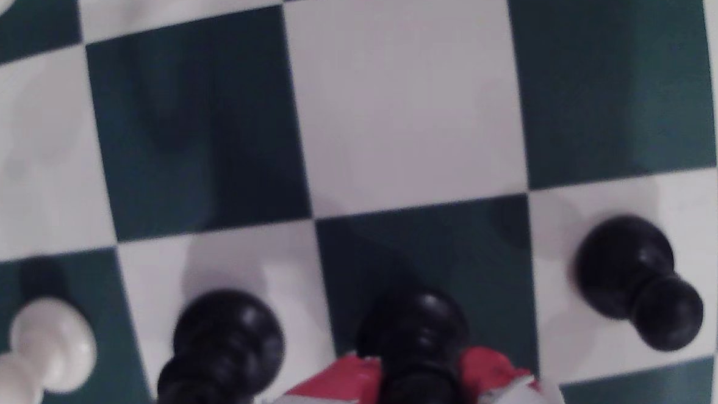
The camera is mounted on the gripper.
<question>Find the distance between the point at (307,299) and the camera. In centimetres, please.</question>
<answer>13.1 centimetres or so.</answer>
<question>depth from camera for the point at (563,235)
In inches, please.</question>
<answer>5.0 inches or so.</answer>
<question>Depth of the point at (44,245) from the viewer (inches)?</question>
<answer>I'd estimate 5.1 inches.</answer>
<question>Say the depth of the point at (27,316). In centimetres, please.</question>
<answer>The point at (27,316) sits about 12.8 centimetres away.</answer>
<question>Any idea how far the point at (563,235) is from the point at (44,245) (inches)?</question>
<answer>approx 3.7 inches</answer>
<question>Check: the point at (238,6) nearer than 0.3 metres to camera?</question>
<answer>yes</answer>
